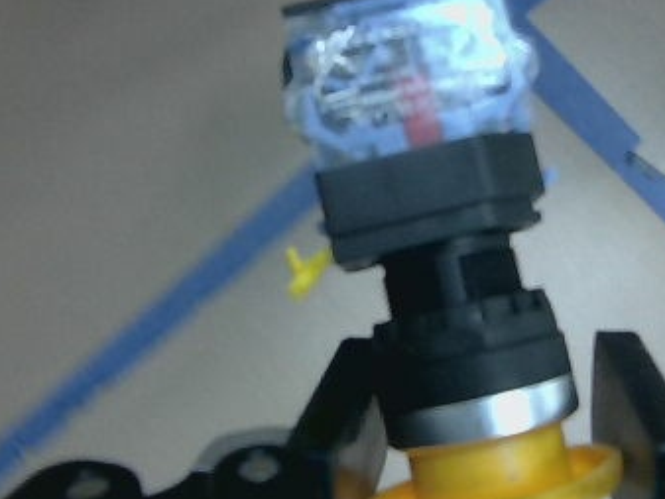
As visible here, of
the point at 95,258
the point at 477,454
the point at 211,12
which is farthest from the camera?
the point at 95,258

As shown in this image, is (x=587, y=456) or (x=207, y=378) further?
(x=207, y=378)

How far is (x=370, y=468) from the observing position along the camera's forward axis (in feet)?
0.45

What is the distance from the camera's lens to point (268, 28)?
169 millimetres

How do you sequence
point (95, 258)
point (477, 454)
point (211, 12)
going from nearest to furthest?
point (477, 454), point (211, 12), point (95, 258)

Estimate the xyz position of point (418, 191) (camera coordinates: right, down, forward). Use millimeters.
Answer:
(12, -8, 128)

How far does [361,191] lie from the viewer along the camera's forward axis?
129 mm

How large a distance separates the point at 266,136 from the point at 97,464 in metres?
0.08

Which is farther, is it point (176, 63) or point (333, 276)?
point (333, 276)

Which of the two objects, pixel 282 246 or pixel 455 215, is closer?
pixel 455 215

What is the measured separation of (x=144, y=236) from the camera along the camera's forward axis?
19.0 cm

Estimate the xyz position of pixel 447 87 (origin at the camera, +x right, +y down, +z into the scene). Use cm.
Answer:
(1.6, -2.3, 12.9)

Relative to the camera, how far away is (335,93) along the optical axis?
130 mm

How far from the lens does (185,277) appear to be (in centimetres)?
19.7

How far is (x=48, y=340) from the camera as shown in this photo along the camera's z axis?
20.1 centimetres

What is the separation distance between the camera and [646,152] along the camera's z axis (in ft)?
0.64

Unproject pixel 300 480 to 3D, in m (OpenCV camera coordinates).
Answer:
(-0.004, 0.027, 0.113)

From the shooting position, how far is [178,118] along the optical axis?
0.18 meters

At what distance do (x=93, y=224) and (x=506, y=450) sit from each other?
0.10 metres

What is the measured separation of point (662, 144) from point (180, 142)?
102 mm

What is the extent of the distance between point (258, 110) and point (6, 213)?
53mm

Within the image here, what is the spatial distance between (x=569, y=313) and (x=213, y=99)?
0.10 meters

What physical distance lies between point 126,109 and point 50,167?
0.02 m
